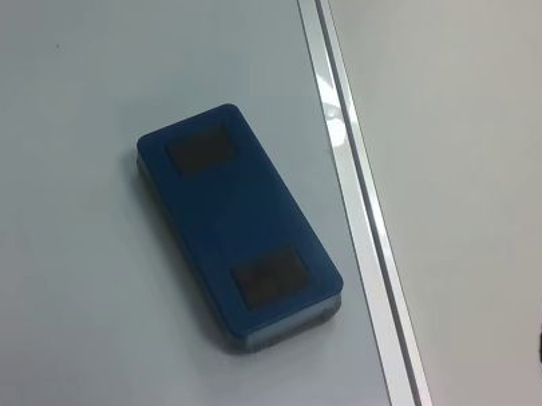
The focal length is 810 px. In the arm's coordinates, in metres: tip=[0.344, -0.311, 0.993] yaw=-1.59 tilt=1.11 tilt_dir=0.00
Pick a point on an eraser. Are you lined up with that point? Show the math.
Eraser: at (237, 225)
Where the gripper would land, going straight down: below the picture
Gap right in the picture ≈ 0.016 m
Gap up in the picture ≈ 0.145 m
Picture right, in the arm's axes = (cos(yaw), sin(yaw)) = (cos(-1.59), sin(-1.59)) = (-0.019, -1.000)
Picture up, in the arm's axes = (-sin(yaw), cos(yaw)) = (1.000, -0.019)
Move = gap right * picture right + gap up * picture up = 0.016 * (-0.019, -1.000) + 0.145 * (1.000, -0.019) = (0.145, -0.019) m
New position = tip + move = (0.344, -0.311) + (0.145, -0.019) = (0.489, -0.330) m
Distance to move = sqrt(0.145^2 + (-0.019)^2) = 0.146 m
Lined up (within 0.02 m)? 0.146 >= 0.02, so no
